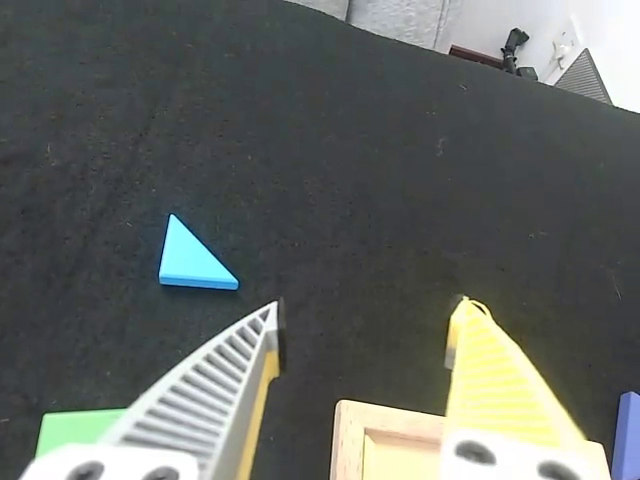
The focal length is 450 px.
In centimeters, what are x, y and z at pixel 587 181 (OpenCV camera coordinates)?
(17.6, -3.8, 30.6)

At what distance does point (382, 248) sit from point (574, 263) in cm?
11.6

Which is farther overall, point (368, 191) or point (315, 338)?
point (368, 191)

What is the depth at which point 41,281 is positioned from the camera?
0.616 feet

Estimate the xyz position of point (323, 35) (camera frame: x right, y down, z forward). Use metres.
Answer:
(0.002, -0.146, 0.325)

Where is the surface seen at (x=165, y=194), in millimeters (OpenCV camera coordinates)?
(-77, -22, 225)

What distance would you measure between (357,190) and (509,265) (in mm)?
92

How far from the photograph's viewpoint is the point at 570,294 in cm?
25.2

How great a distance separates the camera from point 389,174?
0.268 m

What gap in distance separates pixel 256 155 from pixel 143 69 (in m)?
0.088

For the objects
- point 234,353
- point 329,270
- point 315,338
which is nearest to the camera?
point 234,353

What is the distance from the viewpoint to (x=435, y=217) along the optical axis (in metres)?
0.258

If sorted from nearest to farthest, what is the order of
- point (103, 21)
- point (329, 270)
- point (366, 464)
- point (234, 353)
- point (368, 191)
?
point (234, 353)
point (366, 464)
point (329, 270)
point (368, 191)
point (103, 21)

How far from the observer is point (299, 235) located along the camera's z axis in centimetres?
23.1

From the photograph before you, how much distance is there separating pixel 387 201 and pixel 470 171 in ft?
0.215

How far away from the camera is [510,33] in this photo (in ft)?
4.308

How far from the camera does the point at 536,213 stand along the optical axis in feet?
0.915

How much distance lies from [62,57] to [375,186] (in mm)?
193

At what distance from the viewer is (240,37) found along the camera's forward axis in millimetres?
303

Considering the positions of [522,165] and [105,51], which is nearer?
[105,51]

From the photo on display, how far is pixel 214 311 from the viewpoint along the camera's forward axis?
0.652ft

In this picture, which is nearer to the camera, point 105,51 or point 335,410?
point 335,410

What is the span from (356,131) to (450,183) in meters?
0.065
